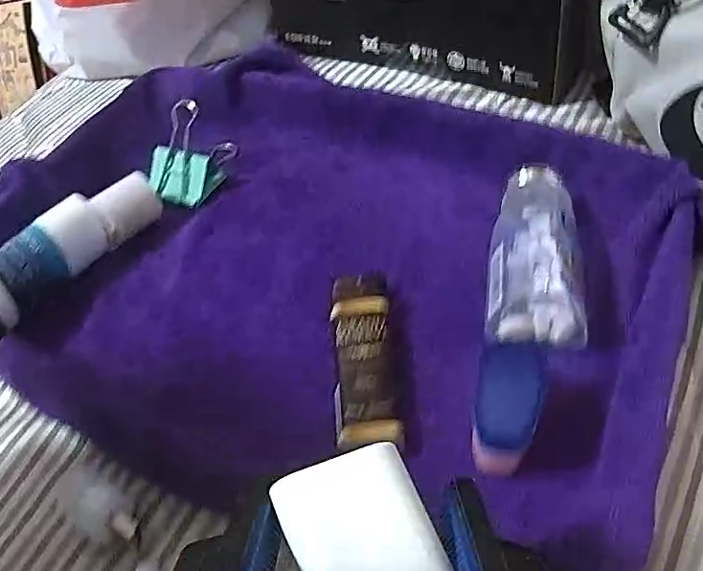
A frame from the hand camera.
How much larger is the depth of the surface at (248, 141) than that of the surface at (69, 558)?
About 148 millimetres

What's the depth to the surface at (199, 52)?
About 412 millimetres

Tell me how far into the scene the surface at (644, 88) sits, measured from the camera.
About 263 millimetres

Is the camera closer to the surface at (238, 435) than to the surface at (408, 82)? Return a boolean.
True

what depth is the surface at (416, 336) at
About 230 millimetres

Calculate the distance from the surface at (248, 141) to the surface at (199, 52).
About 133 millimetres

